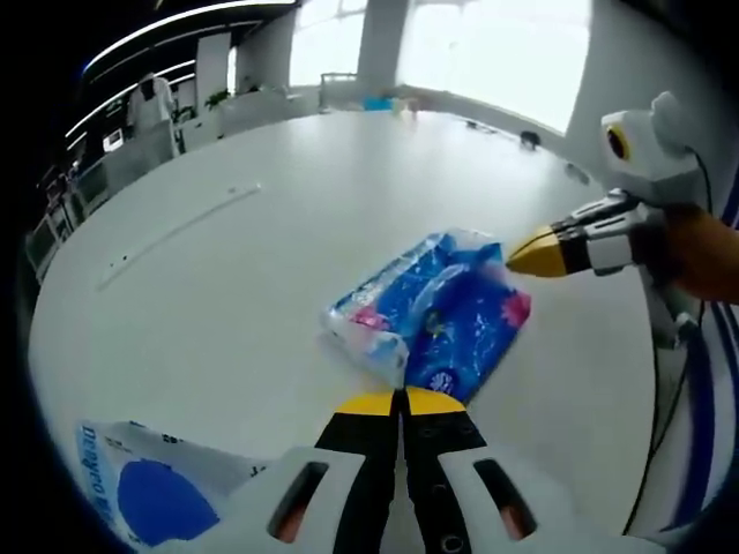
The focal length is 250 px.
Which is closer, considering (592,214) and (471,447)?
(471,447)

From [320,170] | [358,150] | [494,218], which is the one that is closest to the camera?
[494,218]

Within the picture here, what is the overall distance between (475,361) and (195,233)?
12.68 inches

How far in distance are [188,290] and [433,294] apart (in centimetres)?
21.5

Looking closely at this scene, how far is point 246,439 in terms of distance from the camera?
0.104 meters

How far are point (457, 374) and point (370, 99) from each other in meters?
1.798

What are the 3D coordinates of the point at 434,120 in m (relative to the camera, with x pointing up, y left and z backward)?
(0.755, -0.189, -0.931)

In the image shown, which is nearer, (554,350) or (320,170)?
(554,350)

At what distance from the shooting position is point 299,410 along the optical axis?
125 millimetres

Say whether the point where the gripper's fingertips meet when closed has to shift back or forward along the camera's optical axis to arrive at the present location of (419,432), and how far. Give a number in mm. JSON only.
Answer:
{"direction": "back", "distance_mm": 50}

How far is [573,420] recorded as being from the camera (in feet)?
0.420

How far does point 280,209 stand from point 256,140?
461 millimetres

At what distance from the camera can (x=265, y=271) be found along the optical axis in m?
0.195

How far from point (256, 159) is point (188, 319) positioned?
387 mm

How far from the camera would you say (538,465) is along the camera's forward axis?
107 mm

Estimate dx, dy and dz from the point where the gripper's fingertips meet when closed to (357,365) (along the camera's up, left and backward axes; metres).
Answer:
(-0.001, 0.021, -0.026)

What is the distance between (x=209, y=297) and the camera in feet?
0.549

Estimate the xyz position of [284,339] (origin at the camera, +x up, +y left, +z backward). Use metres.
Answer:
(-0.038, 0.075, -0.155)

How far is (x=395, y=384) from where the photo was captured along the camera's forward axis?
12.3 centimetres

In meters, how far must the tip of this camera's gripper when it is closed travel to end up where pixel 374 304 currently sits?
0.051

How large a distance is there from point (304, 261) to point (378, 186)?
0.179 meters

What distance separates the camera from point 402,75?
6.012 feet

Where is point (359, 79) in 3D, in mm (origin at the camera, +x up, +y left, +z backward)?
(1513, 248, -1315)

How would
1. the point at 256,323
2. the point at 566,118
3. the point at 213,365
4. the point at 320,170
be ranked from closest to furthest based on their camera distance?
the point at 213,365, the point at 256,323, the point at 320,170, the point at 566,118

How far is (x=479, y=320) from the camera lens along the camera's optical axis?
16.3cm

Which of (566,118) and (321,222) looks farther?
(566,118)

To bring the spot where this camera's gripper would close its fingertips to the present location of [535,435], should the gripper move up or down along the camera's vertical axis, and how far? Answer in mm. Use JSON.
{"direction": "down", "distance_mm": 51}
